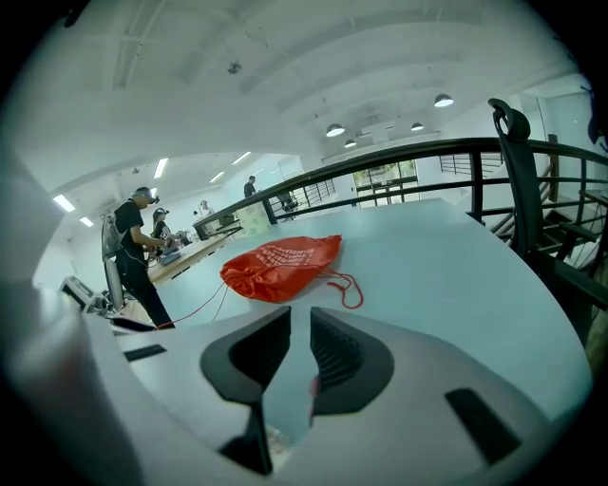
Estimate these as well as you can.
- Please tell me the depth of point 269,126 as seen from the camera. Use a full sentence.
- In camera coordinates, point 269,126 has a depth of 128 inches.
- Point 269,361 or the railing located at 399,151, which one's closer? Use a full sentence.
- Of the railing located at 399,151 and point 269,361, the one in front from the camera's view is point 269,361.
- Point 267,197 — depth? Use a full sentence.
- The camera sees point 267,197 at a depth of 41 inches.
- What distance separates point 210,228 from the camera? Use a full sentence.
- The range from the camera to point 210,228 is 76 inches.
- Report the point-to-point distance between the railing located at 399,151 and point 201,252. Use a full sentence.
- A string stretched from the railing located at 399,151 to point 201,252 would measure 62 inches.
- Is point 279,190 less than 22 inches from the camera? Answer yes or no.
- no
